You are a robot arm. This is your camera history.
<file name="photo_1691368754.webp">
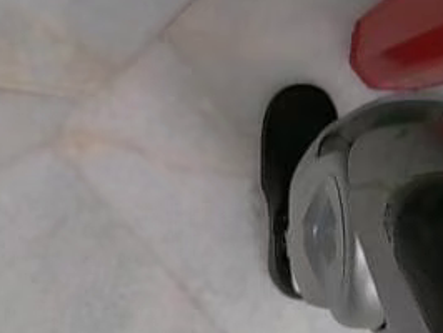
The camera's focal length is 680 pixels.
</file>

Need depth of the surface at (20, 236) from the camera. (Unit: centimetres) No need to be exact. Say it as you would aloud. Sixty-three centimetres
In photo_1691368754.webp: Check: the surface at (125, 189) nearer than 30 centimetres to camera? No
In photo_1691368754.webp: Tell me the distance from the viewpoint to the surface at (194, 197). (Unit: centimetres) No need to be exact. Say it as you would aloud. Sixty-three centimetres
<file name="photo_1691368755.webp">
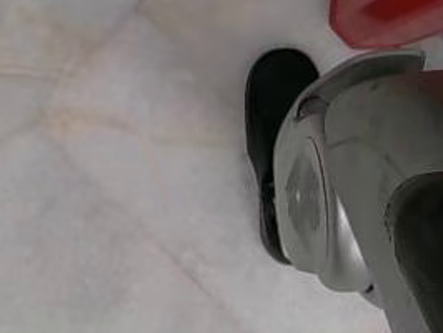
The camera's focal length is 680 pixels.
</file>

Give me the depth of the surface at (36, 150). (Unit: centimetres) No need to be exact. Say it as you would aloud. Sixty-two centimetres
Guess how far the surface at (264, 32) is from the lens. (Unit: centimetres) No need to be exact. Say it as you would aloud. Sixty-two centimetres
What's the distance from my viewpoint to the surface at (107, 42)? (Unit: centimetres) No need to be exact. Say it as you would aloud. Sixty-one centimetres
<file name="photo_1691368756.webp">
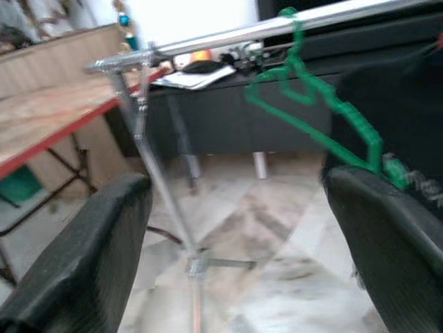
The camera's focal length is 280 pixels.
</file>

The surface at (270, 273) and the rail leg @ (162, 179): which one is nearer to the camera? The rail leg @ (162, 179)
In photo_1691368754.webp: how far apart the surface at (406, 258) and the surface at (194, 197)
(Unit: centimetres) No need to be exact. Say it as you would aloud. Fifty-three centimetres
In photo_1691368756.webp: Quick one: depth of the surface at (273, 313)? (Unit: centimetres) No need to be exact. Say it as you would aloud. Eighty-nine centimetres
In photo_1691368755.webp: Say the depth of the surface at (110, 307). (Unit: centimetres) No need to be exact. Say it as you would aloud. Sixty-four centimetres
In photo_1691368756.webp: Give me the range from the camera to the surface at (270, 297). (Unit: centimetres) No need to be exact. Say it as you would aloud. Ninety-three centimetres
